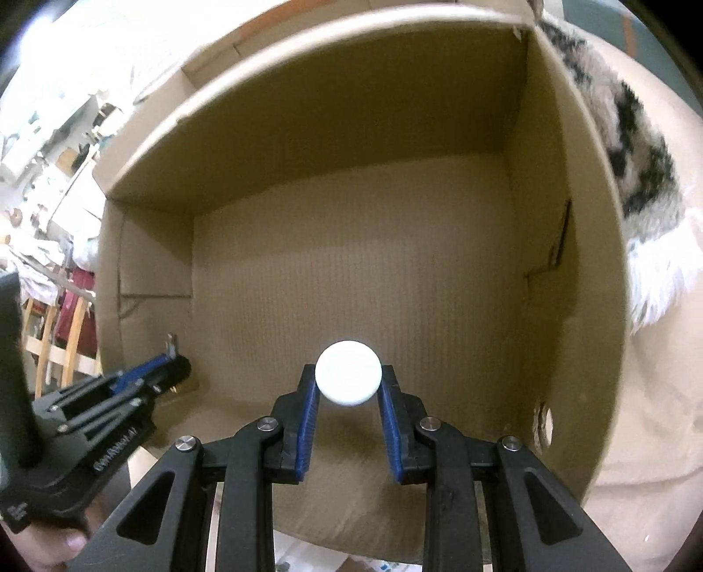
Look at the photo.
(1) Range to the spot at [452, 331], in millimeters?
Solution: That's 148 millimeters.
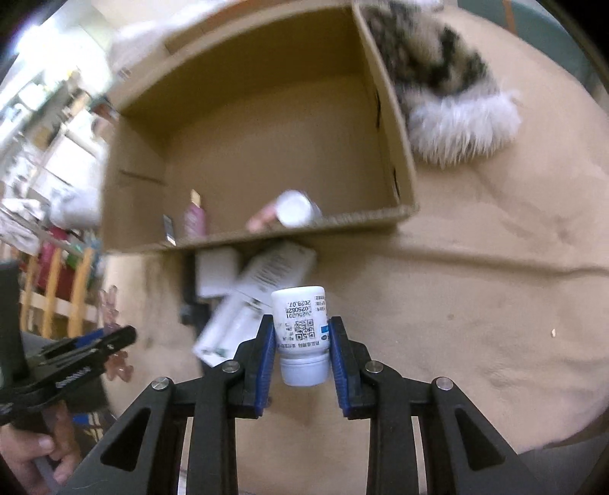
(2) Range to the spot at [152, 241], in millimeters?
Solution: That's 248 millimeters.
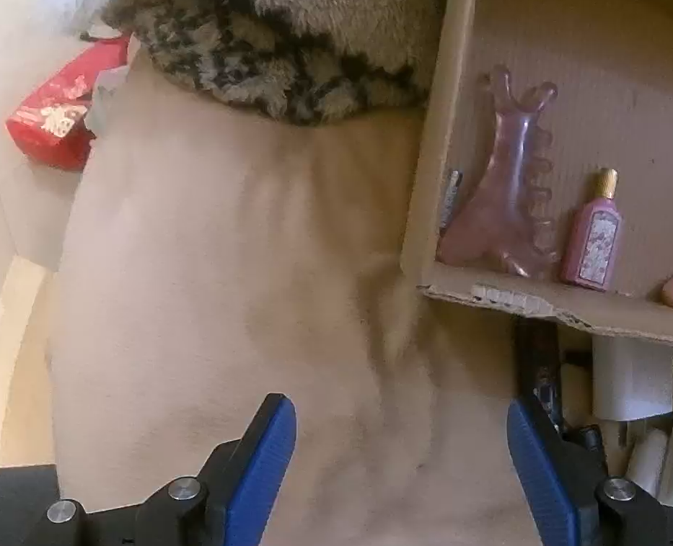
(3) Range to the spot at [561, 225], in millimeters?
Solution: That's 197 millimeters.
